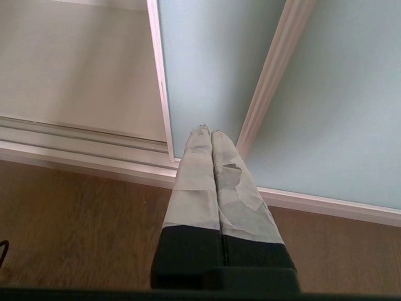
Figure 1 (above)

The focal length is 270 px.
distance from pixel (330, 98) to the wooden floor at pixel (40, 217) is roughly 0.733 metres
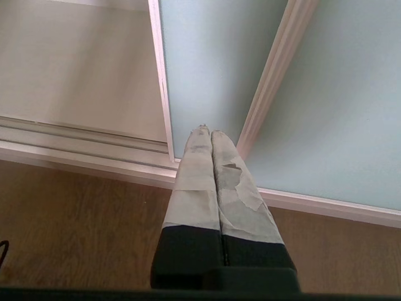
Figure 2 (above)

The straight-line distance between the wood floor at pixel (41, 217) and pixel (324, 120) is 0.715 metres.
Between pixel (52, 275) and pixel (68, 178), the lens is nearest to pixel (52, 275).
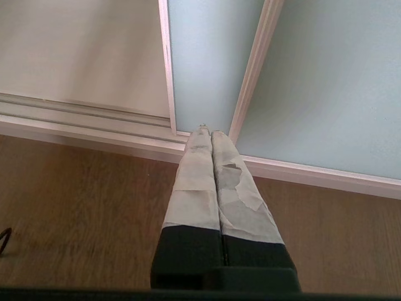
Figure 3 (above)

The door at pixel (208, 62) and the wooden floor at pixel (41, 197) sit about 0.596 metres from each other.
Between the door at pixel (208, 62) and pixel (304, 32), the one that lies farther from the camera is the door at pixel (208, 62).
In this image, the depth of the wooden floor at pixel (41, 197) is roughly 0.719 metres.
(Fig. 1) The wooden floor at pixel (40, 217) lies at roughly 0.691 metres from the camera.
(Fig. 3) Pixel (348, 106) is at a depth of 0.491 metres.
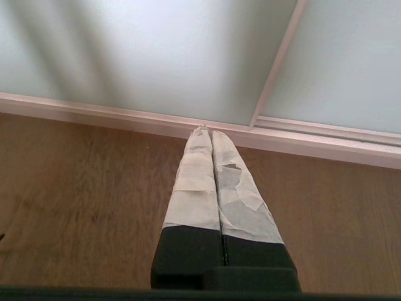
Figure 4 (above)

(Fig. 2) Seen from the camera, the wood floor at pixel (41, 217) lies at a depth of 0.692 metres.
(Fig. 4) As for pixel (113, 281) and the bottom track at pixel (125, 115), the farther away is the bottom track at pixel (125, 115).
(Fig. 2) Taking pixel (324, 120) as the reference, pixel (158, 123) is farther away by 0.341 metres.
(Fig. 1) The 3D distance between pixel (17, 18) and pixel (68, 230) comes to 0.771 metres.
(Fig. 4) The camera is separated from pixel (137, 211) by 0.731 metres.
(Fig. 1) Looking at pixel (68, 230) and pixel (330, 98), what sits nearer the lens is pixel (330, 98).
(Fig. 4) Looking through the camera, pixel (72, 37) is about 0.559 metres away.
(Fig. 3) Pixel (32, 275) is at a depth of 0.633 metres.
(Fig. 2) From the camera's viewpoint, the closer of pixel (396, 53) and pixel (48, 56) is pixel (396, 53).
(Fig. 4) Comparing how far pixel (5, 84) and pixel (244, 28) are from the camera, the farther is pixel (5, 84).
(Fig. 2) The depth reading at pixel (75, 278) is 0.637 metres.
